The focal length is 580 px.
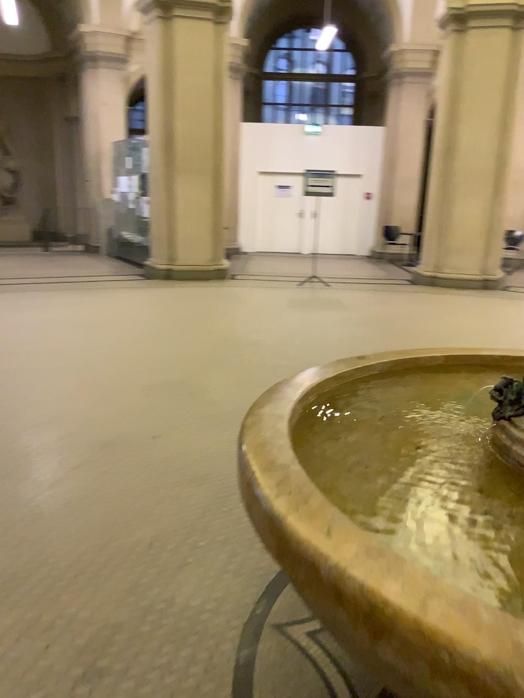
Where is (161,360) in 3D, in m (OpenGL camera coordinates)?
(-0.82, -0.15, -4.78)

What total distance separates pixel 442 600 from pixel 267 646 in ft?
3.69

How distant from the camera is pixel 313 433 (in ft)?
5.80

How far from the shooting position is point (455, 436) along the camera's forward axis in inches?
71.1

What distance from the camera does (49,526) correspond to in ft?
8.02

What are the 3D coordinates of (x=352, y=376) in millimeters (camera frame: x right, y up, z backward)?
(327, -126, -2086)

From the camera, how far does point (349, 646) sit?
3.13 feet

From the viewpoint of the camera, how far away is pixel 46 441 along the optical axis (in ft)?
10.7

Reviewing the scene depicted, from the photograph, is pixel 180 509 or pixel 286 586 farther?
pixel 180 509

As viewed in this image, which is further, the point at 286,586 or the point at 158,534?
the point at 158,534

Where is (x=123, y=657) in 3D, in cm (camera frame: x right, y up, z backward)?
(-42, -96, -177)

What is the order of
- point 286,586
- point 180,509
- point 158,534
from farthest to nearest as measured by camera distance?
1. point 180,509
2. point 158,534
3. point 286,586

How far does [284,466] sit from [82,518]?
5.05ft

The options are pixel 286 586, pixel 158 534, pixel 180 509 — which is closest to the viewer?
pixel 286 586

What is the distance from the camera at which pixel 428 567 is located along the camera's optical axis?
1178mm

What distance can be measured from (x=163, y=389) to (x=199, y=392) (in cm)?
26

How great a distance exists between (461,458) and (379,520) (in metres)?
0.43

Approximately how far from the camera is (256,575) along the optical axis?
2188 millimetres

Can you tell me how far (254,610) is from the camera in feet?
6.47

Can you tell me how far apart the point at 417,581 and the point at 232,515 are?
1733 millimetres

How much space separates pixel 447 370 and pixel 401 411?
45 centimetres

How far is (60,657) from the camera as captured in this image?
1768 millimetres
